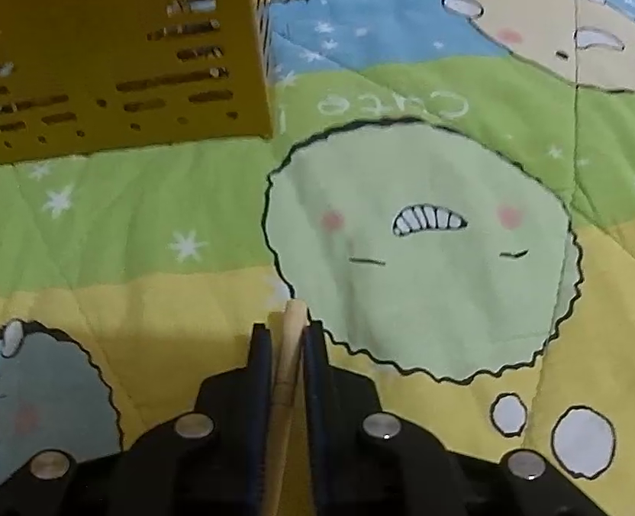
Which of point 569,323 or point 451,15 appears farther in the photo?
point 451,15

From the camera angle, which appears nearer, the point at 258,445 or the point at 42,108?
the point at 258,445

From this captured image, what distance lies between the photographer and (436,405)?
0.13m

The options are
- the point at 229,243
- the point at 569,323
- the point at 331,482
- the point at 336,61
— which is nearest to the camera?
the point at 331,482

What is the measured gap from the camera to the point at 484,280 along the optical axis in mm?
147

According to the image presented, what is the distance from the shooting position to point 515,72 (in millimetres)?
211

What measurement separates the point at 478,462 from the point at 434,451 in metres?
0.01

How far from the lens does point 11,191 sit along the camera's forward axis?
0.19 metres

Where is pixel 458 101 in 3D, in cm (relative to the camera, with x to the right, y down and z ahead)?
(6.5, -7.0, 20.0)

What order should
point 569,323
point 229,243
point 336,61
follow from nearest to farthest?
point 569,323 < point 229,243 < point 336,61

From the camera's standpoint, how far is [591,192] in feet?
0.54

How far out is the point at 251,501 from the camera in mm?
67

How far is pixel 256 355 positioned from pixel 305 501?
4.4 centimetres

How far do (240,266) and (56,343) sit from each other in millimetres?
69

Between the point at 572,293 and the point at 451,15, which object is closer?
the point at 572,293

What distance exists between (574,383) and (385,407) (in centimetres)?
5.9

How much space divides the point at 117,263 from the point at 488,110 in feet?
0.55

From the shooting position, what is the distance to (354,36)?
0.24 metres

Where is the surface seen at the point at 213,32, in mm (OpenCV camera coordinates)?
(-39, -85, 160)

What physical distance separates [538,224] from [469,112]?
65mm

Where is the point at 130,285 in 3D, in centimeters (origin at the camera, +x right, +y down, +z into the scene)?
(-6.4, 1.0, 15.3)

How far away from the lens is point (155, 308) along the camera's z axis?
0.483 feet

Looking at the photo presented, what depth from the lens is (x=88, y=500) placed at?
6.3 cm
